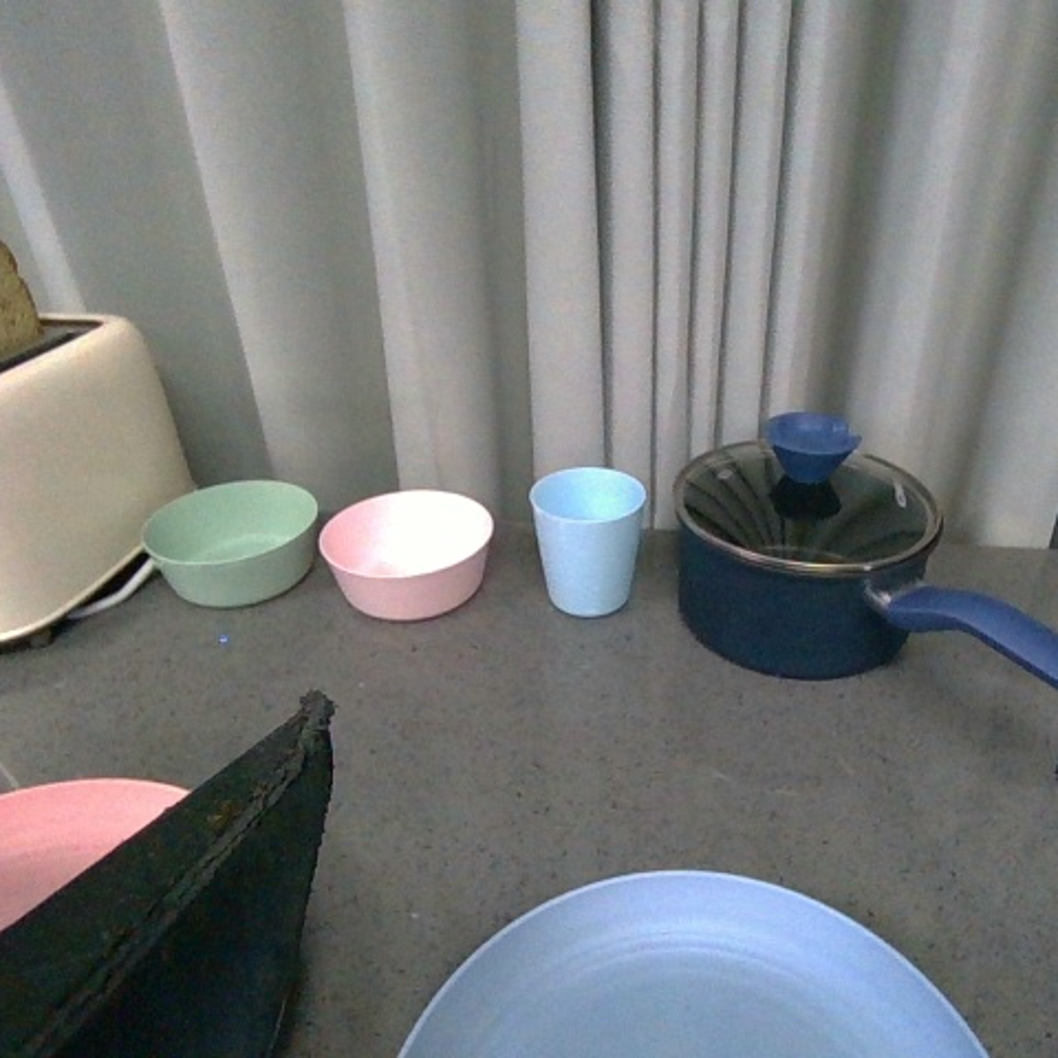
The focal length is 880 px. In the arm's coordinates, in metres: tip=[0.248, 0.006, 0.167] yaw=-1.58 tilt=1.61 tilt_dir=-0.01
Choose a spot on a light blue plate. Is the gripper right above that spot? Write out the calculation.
Light blue plate: at (695, 979)
Going straight down, the gripper lands: below the image
Gap right in the image ≈ 0.016 m
Gap up in the image ≈ 0.156 m
Image right, in the arm's axes = (cos(yaw), sin(yaw)) = (cos(-1.58), sin(-1.58)) = (-0.009, -1.000)
Image up, in the arm's axes = (-sin(yaw), cos(yaw)) = (1.000, -0.009)
Move = gap right × image right + gap up × image up = 0.016 × (-0.009, -1.000) + 0.156 × (1.000, -0.009) = (0.156, -0.017) m
Goal = tip + move = (0.248, 0.006) + (0.156, -0.017) = (0.404, -0.011) m
Distance to move = √(0.156² + (-0.017)²) = 0.157 m
Lined up (within 0.02 m)? 0.157 ≥ 0.02, so no
